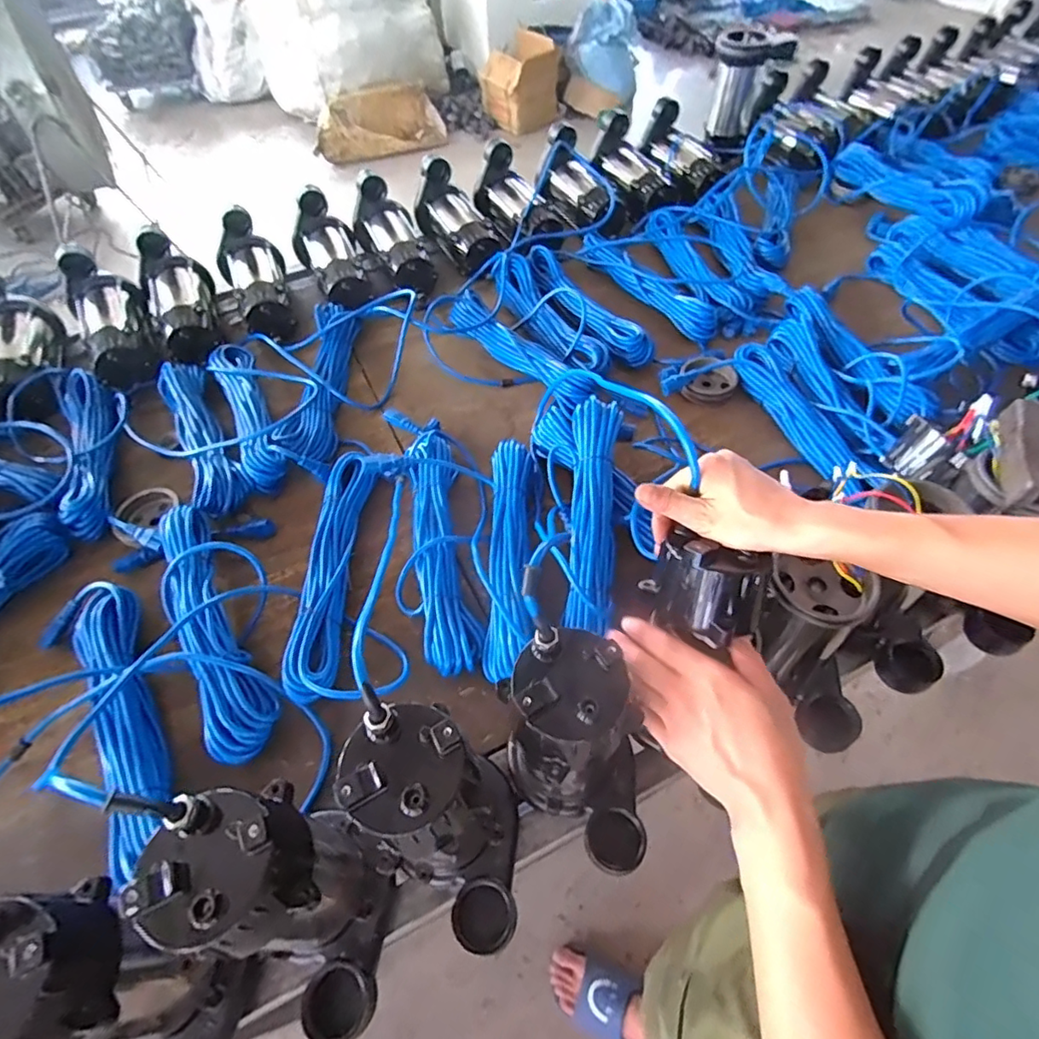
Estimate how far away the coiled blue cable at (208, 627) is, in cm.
66.5
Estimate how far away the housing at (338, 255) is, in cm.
107.0
